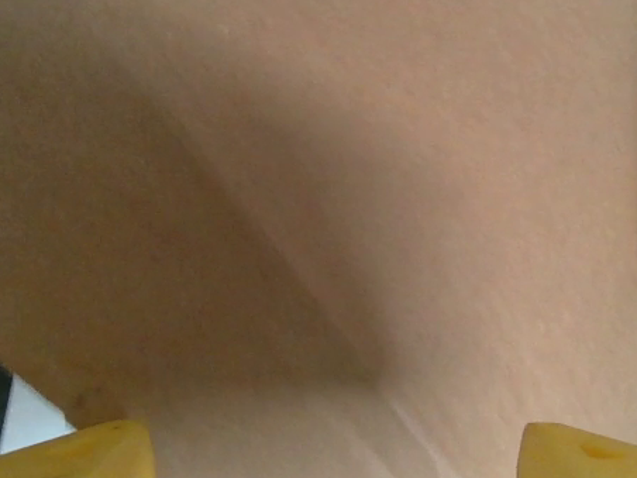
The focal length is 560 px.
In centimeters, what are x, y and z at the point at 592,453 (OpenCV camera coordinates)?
(3.9, 3.1, 7.8)

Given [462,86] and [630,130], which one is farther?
[630,130]

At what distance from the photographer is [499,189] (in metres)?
0.149

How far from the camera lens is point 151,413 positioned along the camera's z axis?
10.5 centimetres

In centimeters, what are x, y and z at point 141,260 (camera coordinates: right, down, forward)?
(-3.2, 0.4, 10.2)

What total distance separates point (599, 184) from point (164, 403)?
0.143m

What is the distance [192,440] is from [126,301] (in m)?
0.031

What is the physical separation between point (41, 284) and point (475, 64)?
0.364 ft

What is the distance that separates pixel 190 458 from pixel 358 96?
0.083 m

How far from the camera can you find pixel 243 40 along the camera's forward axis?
0.355 ft

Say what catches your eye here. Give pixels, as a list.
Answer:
- brown box (302, 158)

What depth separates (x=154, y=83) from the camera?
3.94 inches

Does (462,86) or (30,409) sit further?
(462,86)

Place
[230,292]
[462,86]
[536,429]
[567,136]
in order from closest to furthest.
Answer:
1. [536,429]
2. [230,292]
3. [462,86]
4. [567,136]

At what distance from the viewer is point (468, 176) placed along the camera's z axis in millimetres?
142

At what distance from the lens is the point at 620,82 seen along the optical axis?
173 millimetres

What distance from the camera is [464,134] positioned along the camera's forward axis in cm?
14.1

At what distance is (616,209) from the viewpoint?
178 mm
